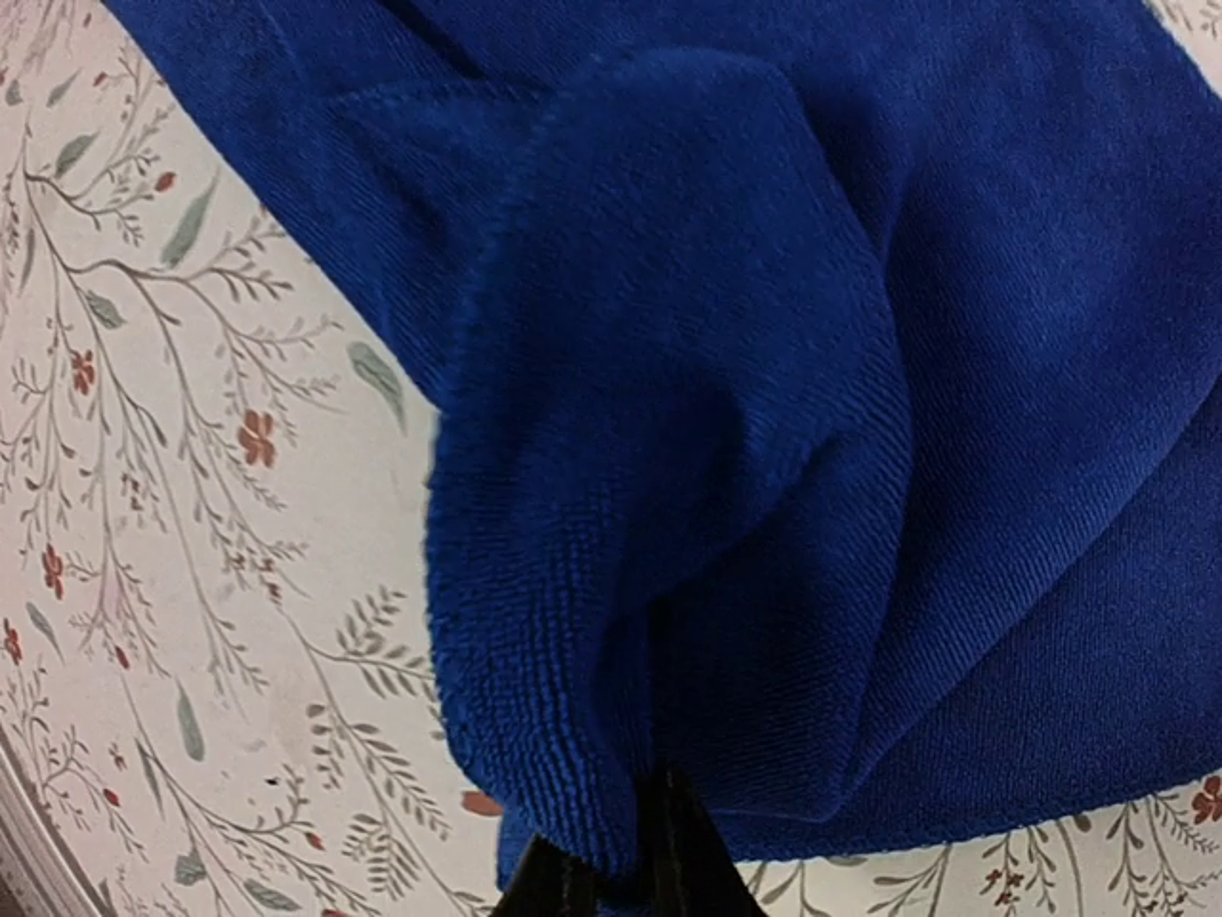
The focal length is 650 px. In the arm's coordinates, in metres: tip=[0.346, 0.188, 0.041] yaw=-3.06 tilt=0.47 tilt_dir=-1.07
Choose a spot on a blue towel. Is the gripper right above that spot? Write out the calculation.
Blue towel: pixel (804, 314)
Going straight down, the gripper lands at: (651, 717)
Error right in the image ≈ 0.028 m
Error up in the image ≈ 0.073 m
Image right, in the arm's axes = (cos(yaw), sin(yaw)) = (cos(-3.06), sin(-3.06)) = (-0.997, -0.082)
Image up, in the arm's axes = (-sin(yaw), cos(yaw)) = (0.082, -0.997)
Move = error right × image right + error up × image up = 0.028 × (-0.997, -0.082) + 0.073 × (0.082, -0.997) = (-0.022, -0.075) m
Goal = tip + move = (0.346, 0.188) + (-0.022, -0.075) = (0.324, 0.113) m
Length of the move = √((-0.022)² + (-0.075)²) = 0.078 m
Lined up (within 0.02 m)? 0.078 ≥ 0.02, so no
